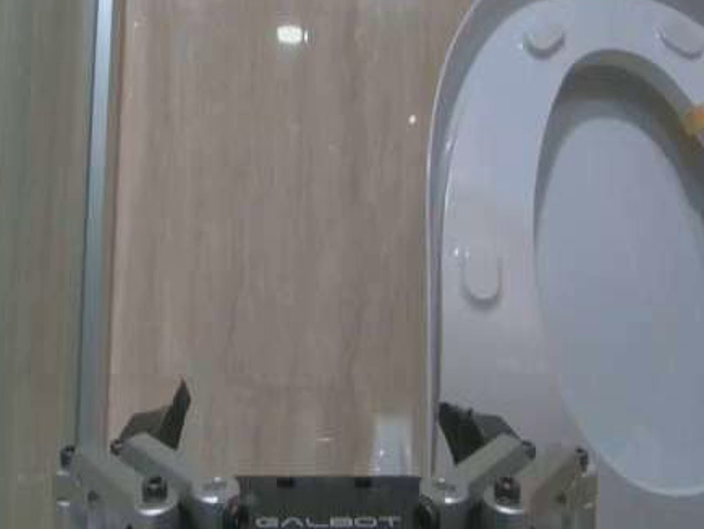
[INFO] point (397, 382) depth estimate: 0.745 m.
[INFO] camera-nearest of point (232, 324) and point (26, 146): Point (26, 146).
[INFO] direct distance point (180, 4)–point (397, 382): 0.528 m.
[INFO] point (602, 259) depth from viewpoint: 0.533 m.
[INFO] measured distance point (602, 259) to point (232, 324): 0.454 m.
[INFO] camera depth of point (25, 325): 0.601 m.
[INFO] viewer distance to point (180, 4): 0.762 m.
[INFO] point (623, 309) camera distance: 0.526 m.
